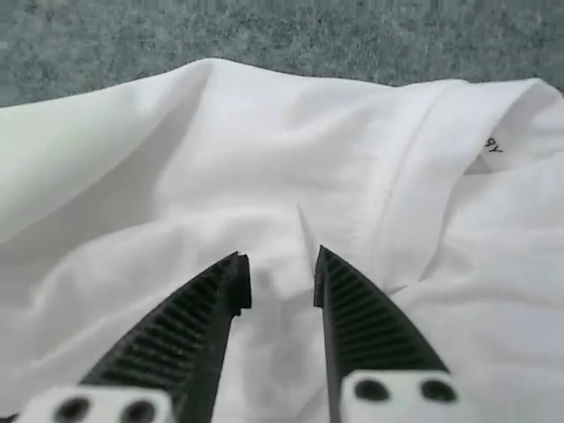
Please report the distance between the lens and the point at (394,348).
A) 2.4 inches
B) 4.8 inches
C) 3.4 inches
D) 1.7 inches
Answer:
C)
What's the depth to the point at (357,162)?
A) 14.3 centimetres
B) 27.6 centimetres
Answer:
A)
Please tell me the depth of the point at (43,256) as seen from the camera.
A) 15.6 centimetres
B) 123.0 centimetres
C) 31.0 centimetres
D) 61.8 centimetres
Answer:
A)
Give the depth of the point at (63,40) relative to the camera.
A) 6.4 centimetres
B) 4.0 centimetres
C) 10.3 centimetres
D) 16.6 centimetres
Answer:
D)
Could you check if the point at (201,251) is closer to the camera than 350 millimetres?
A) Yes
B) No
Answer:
A)
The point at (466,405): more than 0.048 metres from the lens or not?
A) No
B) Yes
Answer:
B)
